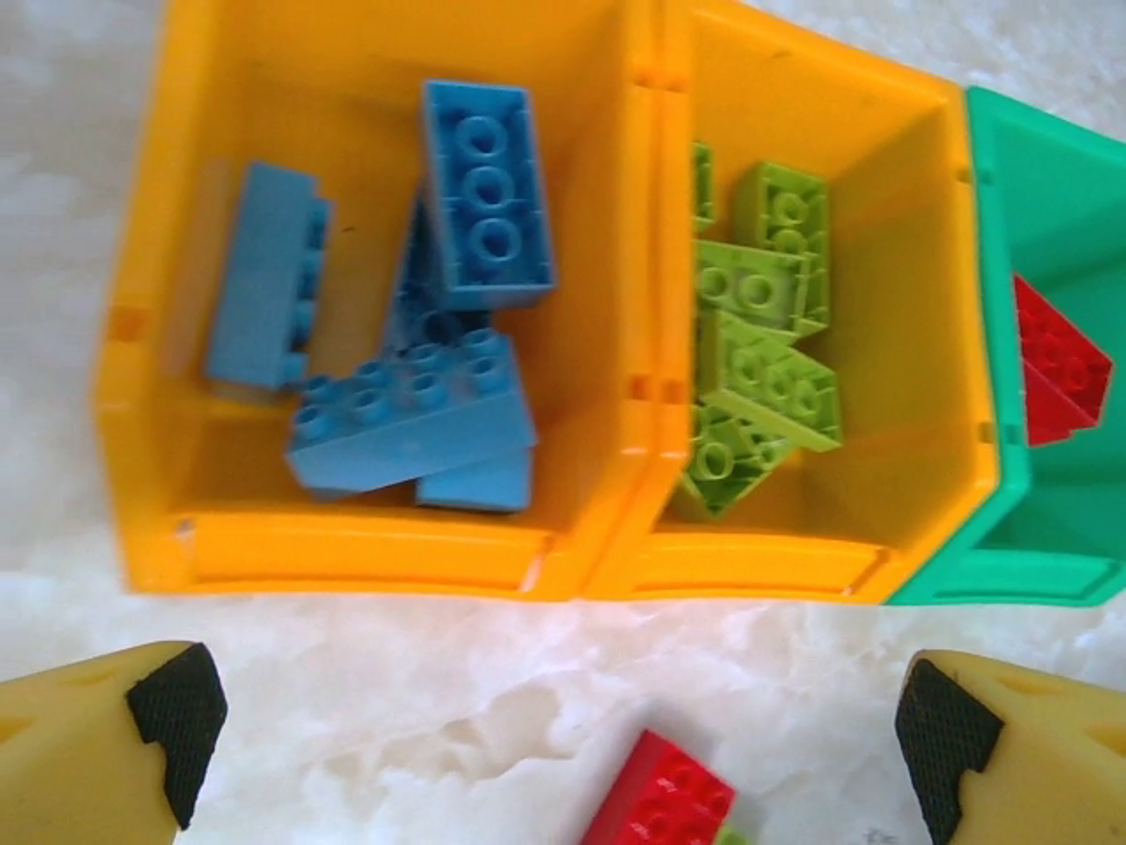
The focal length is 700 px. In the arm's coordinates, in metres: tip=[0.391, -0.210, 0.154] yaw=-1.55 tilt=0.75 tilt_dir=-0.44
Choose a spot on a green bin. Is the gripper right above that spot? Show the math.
Green bin: at (1056, 194)
Where the gripper would land: (386, 615)
Error right in the picture ~ 0.254 m
Error up in the picture ~ 0.170 m
Picture right, in the arm's axes = (cos(yaw), sin(yaw)) = (cos(-1.55), sin(-1.55)) = (0.021, -1.000)
Picture up, in the arm's axes = (-sin(yaw), cos(yaw)) = (1.000, 0.021)
Move = error right * picture right + error up * picture up = 0.254 * (0.021, -1.000) + 0.170 * (1.000, 0.021) = (0.175, -0.250) m
Target = tip + move = (0.391, -0.210) + (0.175, -0.250) = (0.566, -0.460) m
Distance to move = sqrt(0.175**2 + (-0.250)**2) = 0.305 m
Lined up (within 0.02 m)? 0.305 >= 0.02, so no
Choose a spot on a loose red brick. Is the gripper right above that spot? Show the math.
Loose red brick: at (665, 796)
Where the gripper would land: (386, 615)
Error right in the picture ~ 0.088 m
Error up in the picture ~ -0.057 m
Picture right, in the arm's axes = (cos(yaw), sin(yaw)) = (cos(-1.55), sin(-1.55)) = (0.021, -1.000)
Picture up, in the arm's axes = (-sin(yaw), cos(yaw)) = (1.000, 0.021)
Move = error right * picture right + error up * picture up = 0.088 * (0.021, -1.000) + (-0.057) * (1.000, 0.021) = (-0.055, -0.089) m
Target = tip + move = (0.391, -0.210) + (-0.055, -0.089) = (0.336, -0.299) m
Distance to move = sqrt((-0.055)**2 + (-0.089)**2) = 0.105 m
Lined up (within 0.02 m)? 0.105 >= 0.02, so no
